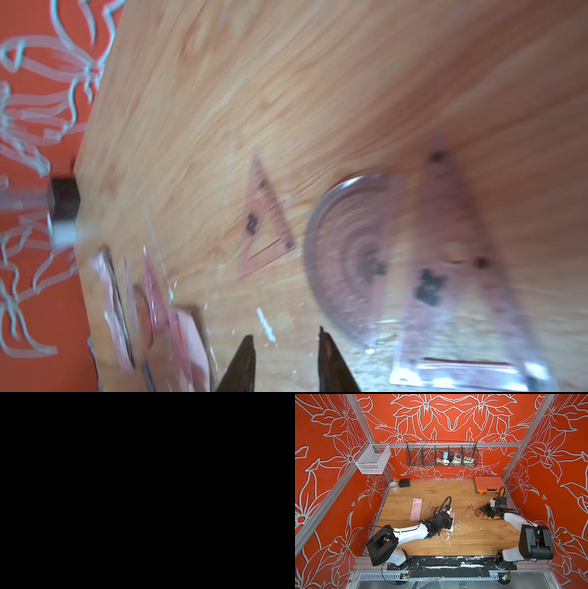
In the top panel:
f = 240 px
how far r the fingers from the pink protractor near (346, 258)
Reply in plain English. Something like 72 mm.
